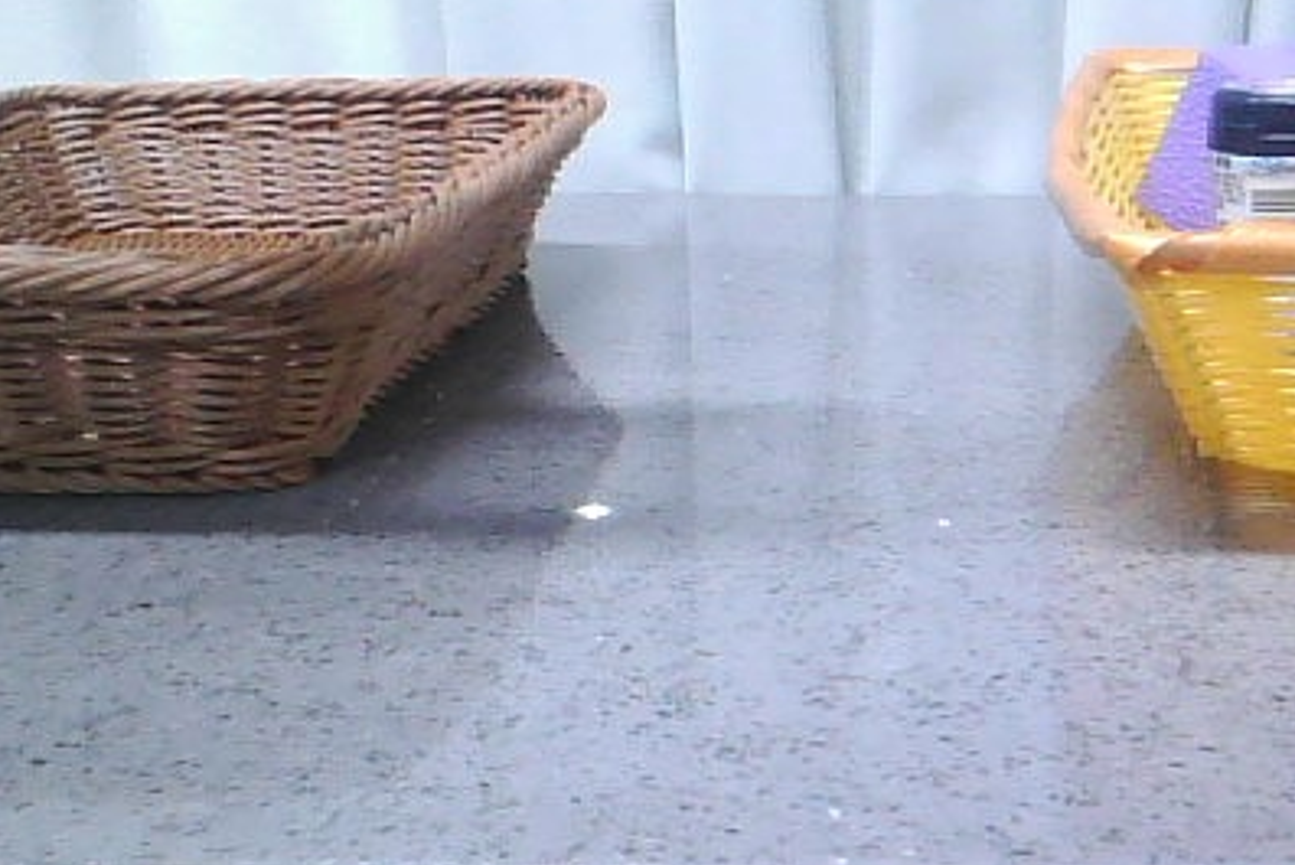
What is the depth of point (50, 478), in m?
0.401
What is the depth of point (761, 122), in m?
0.821
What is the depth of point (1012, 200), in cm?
84.9
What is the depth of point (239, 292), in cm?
35.2
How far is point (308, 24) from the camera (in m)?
0.832
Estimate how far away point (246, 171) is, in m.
0.660
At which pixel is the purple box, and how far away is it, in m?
(1179, 194), 0.579 m
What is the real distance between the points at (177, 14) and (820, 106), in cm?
33.4
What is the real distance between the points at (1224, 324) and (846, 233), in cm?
53.9
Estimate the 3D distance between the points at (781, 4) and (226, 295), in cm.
51.5
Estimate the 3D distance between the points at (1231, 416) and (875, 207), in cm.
51.3
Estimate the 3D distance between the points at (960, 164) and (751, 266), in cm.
12.1
